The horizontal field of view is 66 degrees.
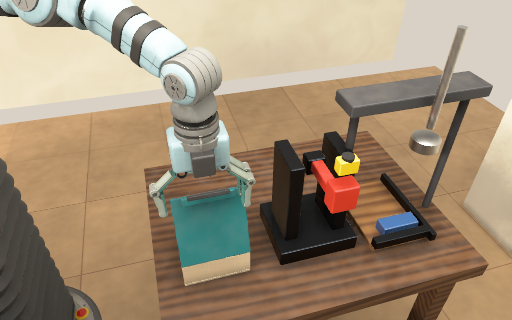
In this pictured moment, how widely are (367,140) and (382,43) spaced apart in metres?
2.703

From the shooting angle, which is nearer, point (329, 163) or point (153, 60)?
point (153, 60)

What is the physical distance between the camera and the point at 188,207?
0.735 meters

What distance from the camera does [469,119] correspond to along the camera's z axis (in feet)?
9.574

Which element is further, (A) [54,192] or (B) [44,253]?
(A) [54,192]

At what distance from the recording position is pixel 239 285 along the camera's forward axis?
81.7 centimetres

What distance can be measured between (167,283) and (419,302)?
0.646 meters

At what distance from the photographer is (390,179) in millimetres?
1025

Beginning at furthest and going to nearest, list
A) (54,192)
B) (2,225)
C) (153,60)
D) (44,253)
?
(54,192), (44,253), (2,225), (153,60)

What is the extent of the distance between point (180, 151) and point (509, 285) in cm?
187.9

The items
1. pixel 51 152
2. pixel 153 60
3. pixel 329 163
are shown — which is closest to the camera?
pixel 153 60

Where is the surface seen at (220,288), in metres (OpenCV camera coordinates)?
(-0.073, 0.263, 0.812)

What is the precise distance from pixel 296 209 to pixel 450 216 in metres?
1.667

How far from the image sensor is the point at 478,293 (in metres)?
1.772

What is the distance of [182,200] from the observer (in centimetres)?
71.4

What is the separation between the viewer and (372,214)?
95.8 cm

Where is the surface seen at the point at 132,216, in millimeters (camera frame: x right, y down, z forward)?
(-664, 304, 2130)

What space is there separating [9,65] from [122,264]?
73.82 inches

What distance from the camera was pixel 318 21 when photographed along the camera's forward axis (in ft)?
10.816

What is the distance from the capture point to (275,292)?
805 millimetres

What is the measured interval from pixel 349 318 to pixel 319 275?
974mm

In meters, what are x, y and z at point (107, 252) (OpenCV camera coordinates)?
(-0.728, 0.453, 1.940)

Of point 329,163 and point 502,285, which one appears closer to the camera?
point 329,163
